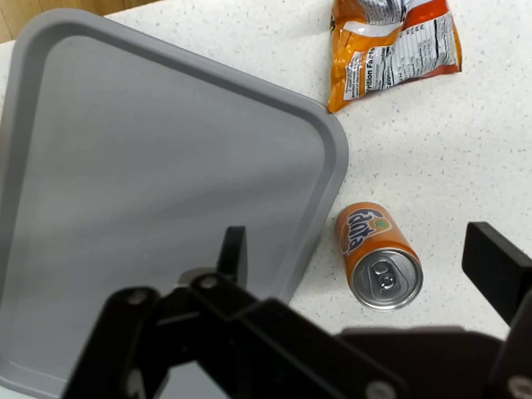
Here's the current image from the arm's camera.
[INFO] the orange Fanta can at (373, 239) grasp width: 5.0 cm
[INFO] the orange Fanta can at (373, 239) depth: 30.8 cm
